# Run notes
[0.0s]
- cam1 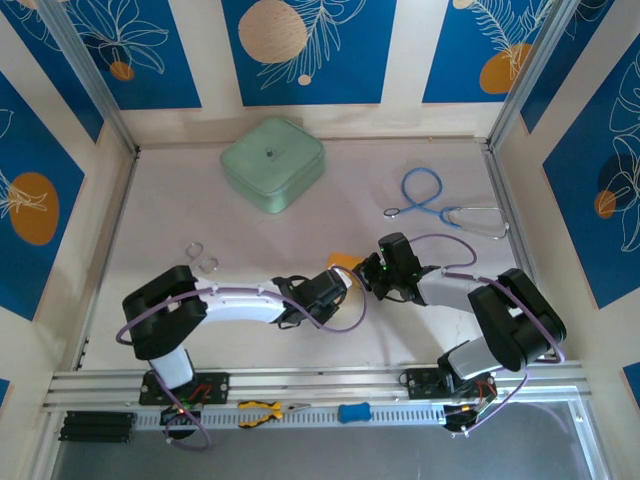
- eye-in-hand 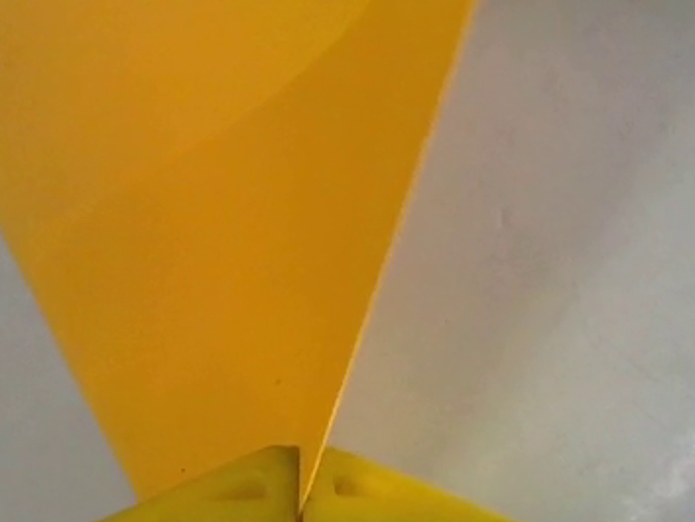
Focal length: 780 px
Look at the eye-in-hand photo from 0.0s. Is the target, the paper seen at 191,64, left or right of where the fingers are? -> left
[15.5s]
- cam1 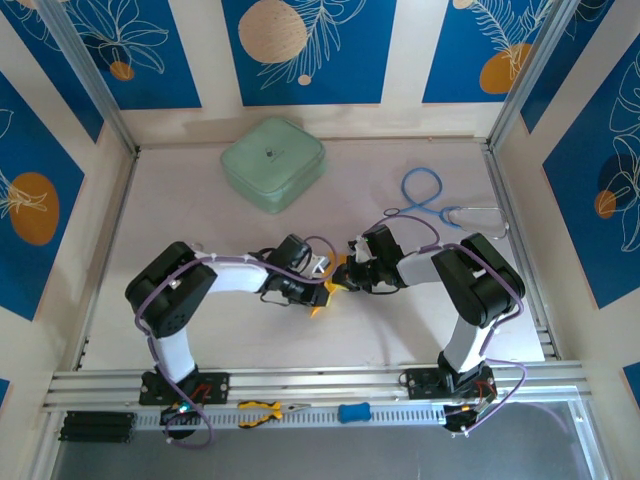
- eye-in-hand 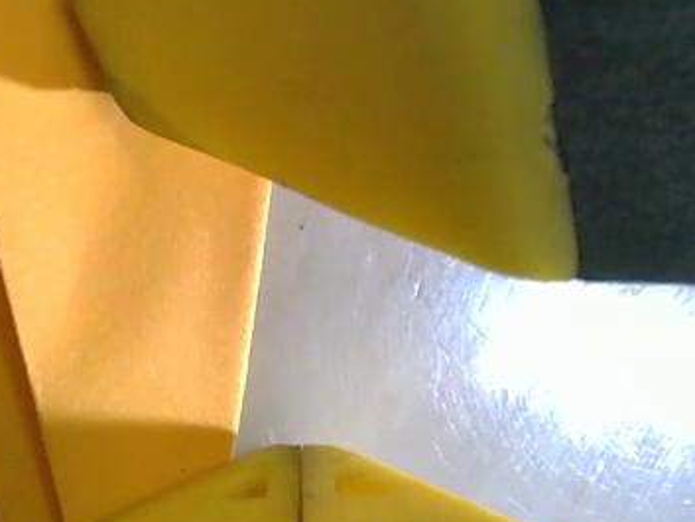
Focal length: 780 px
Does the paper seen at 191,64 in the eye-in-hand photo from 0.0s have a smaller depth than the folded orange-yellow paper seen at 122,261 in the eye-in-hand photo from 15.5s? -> No.
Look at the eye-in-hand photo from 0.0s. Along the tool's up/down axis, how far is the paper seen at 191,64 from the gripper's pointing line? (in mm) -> up: 42
